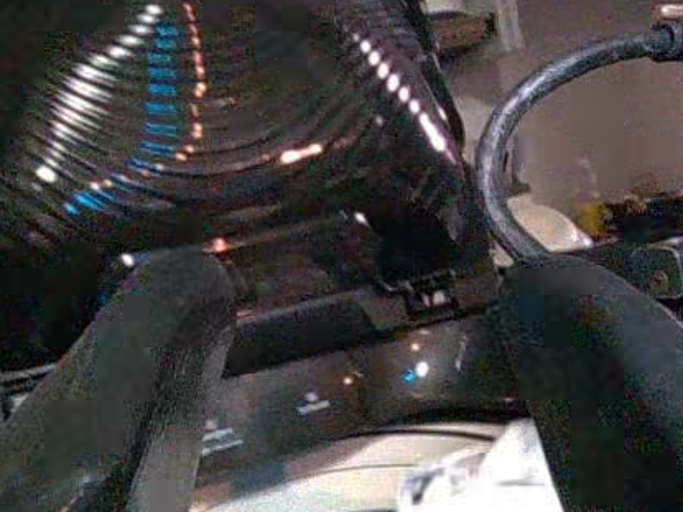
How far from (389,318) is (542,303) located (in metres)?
0.506

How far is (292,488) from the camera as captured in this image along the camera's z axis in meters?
0.552

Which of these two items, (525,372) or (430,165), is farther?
(430,165)

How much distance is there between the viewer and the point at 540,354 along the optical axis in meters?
0.093

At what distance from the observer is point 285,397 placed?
22.47 inches

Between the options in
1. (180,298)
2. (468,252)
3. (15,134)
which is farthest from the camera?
(468,252)

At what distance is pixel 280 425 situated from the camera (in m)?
0.567

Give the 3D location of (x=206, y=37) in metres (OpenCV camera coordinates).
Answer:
(-0.104, -0.168, 0.503)

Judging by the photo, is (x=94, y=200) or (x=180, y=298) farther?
(x=94, y=200)

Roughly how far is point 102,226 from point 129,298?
43.9 cm

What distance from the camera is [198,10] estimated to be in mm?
501

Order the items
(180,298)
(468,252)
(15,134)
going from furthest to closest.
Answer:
1. (468,252)
2. (15,134)
3. (180,298)

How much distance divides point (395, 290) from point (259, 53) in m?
0.233

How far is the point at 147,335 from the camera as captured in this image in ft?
0.242

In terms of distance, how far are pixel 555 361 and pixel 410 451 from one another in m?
0.494

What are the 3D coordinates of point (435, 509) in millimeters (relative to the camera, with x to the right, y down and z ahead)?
(45, 121, 331)

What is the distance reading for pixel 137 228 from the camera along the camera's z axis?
1.639ft

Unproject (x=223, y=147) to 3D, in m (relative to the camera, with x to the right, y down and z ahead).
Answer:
(-0.091, -0.083, 0.506)

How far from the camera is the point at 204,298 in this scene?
0.279 feet

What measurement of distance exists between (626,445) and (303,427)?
0.519 metres

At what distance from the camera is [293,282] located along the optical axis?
1.876 ft

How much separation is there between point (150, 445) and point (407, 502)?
32.1cm
